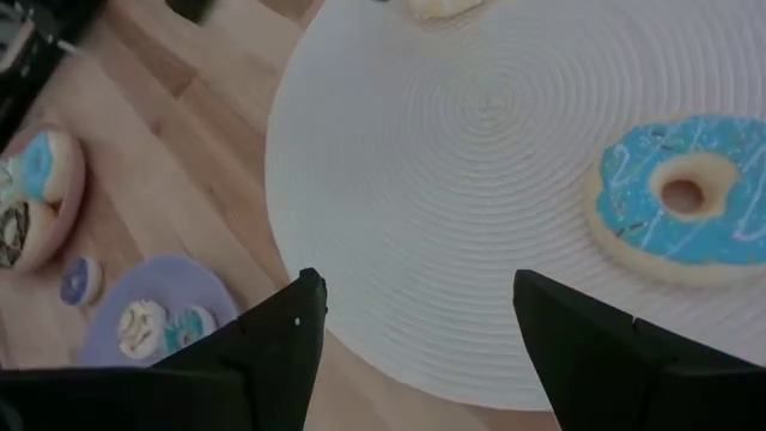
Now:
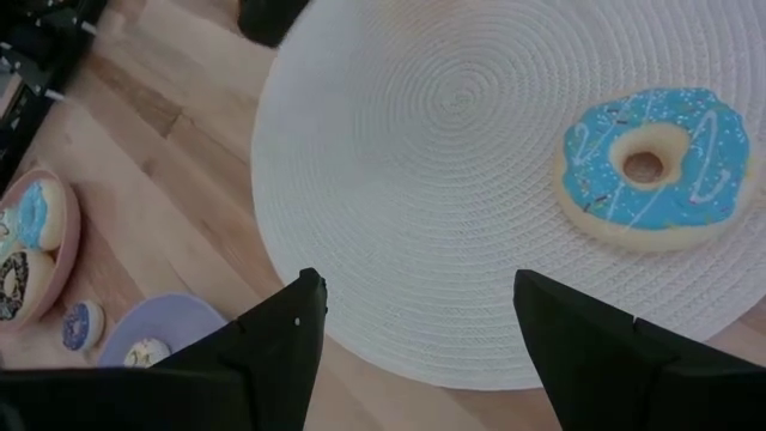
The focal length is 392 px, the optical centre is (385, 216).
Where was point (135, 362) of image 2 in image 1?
[132, 325]
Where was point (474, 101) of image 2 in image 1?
[507, 103]
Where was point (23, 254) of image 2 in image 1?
[25, 204]
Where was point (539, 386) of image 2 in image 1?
[540, 408]
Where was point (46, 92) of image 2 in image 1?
[58, 42]
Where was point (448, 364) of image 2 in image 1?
[448, 373]
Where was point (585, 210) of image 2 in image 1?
[618, 235]
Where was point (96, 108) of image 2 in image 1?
[109, 62]
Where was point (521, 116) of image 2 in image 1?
[555, 126]
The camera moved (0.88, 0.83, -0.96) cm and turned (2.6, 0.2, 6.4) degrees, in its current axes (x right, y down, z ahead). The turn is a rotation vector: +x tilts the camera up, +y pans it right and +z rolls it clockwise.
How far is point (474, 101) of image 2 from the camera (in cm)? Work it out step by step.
In image 1: (507, 103)
Lens distortion: small
With the camera's turn undone = (507, 103) rotated by (-2.6, -0.2, -6.4) degrees = (492, 110)
Shift in x = 492 − 474 = 18 px
Pixels from centre = 492 − 385 = 107 px
Depth = (focal length × move right − pixels from centre × move ahead) ÷ shift = (392 × 0.88 − 107 × (-0.96)) ÷ 18 = (344.96 − (-102.72)) ÷ 18 = 447.68 ÷ 18 = 24.9 cm
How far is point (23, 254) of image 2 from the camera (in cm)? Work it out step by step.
In image 1: (25, 204)
Lens distortion: small
With the camera's turn undone = (25, 204) rotated by (-2.6, -0.2, -6.4) degrees = (24, 262)
Shift in y = 262 − 254 = 8 px, too small to triangulate
Estimated depth ≈ 42.7 cm
